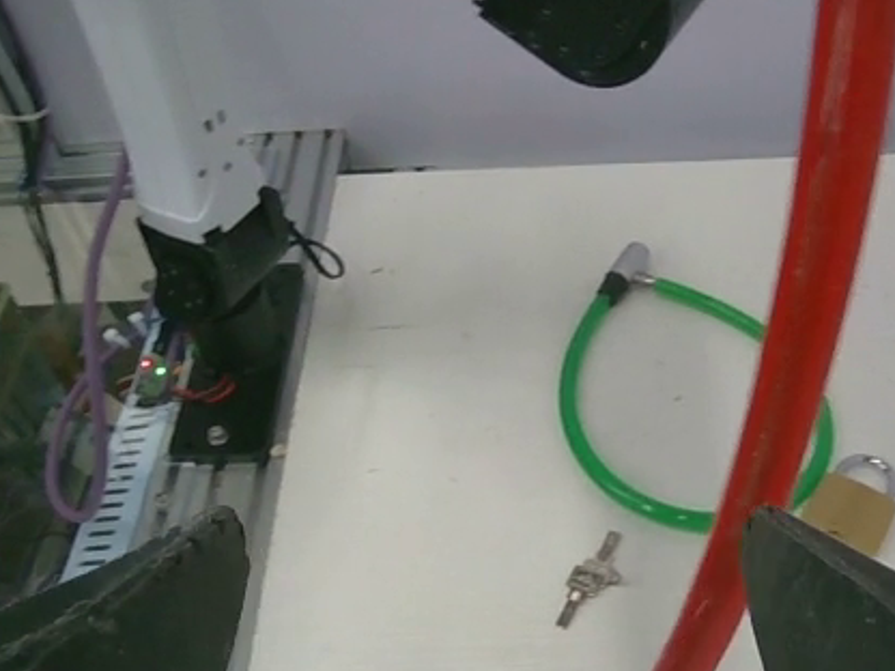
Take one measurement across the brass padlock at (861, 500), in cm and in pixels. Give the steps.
Physical size ≈ 4.5 cm
Edge pixels: (824, 480), (892, 517)
Size in pixels = √((892 − 824)² + (517 − 480)²) = 77 px
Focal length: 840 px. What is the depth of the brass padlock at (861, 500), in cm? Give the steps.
Depth = focal length × physical size ÷ size in pixels = 840 × 4.5 ÷ 77 = 49.1 cm
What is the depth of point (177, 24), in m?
0.414
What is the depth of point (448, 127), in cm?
82.8
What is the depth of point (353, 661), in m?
0.473
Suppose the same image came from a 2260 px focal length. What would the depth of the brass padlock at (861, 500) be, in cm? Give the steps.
Depth = focal length × physical size ÷ size in pixels = 2260 × 4.5 ÷ 77 = 132.1 cm
